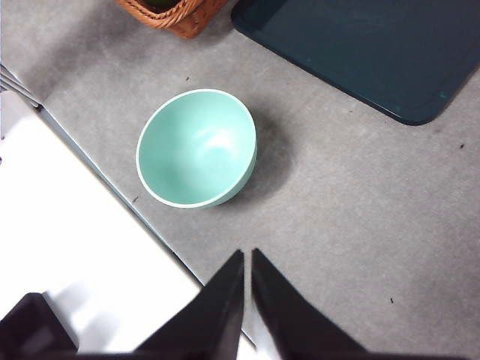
To get my fingers lined up with the teal bowl at pixel 197,145, which way and how far do I move sideways in inches? Roughly is fine. 2 in to the left
Advance the TCP 5 in along its approach direction: would it remain short of the teal bowl at pixel 197,145? yes
